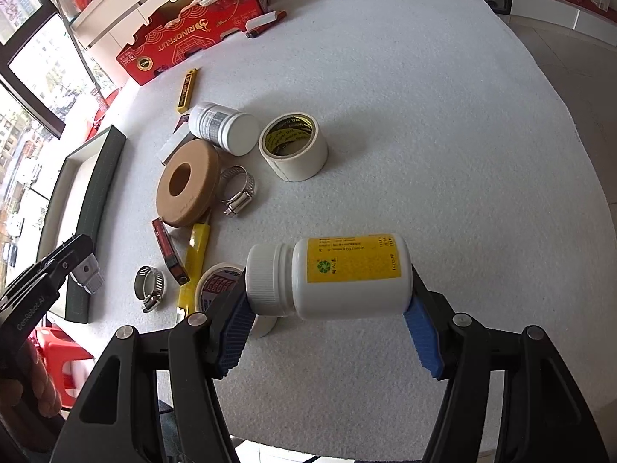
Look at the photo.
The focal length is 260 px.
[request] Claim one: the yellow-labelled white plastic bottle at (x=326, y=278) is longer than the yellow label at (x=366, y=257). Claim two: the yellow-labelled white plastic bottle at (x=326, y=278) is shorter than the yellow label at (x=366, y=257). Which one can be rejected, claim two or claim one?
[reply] claim two
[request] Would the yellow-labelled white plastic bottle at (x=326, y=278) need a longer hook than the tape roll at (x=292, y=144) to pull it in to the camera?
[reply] no
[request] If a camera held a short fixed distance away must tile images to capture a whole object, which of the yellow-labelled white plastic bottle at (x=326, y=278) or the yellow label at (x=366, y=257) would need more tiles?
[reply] the yellow-labelled white plastic bottle
